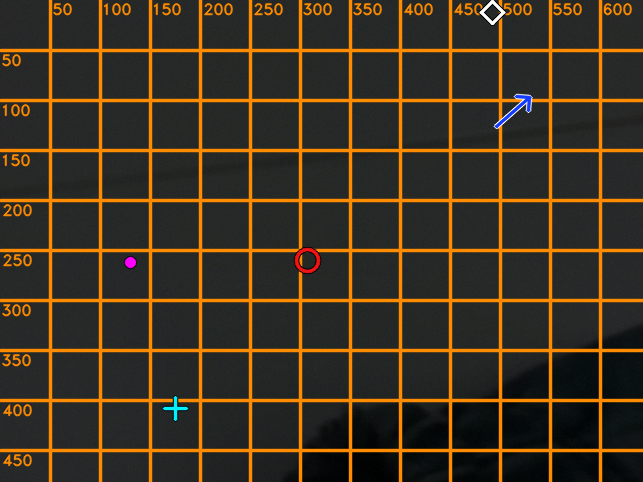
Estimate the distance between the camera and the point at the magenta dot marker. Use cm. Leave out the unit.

32.3

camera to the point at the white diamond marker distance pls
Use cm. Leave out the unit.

47.0

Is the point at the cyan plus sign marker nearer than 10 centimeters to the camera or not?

no

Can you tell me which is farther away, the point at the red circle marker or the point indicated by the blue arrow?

point indicated by the blue arrow

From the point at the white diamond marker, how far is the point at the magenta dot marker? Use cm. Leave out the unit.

20.8

